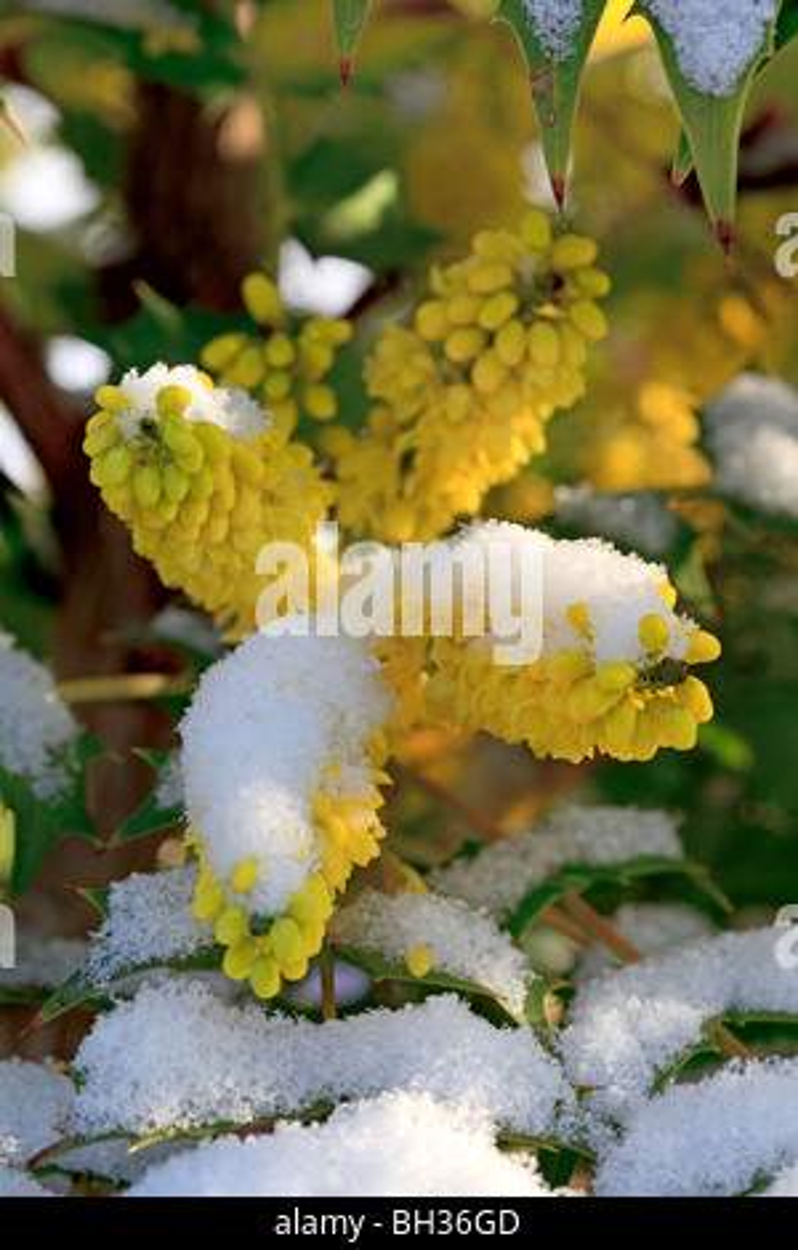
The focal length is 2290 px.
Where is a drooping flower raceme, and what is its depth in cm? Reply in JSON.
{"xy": [283, 793], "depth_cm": 46.0}
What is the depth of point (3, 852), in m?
0.560
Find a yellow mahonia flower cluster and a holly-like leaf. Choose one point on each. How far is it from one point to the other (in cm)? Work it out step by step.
Yellow mahonia flower cluster: pixel (575, 663), depth ≈ 46.4 cm
Holly-like leaf: pixel (429, 982), depth ≈ 49.0 cm
Gap in the image plane ≈ 7.5 cm
Depth gap = 49.0 − 46.4 = 2.6 cm
Total distance = √(gap in the image plane² + depth gap²) = √(7.5² + 2.6²) = 7.9 cm
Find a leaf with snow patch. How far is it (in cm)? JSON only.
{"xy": [174, 1136], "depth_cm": 45.4}
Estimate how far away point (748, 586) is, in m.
0.639
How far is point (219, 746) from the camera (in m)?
0.474
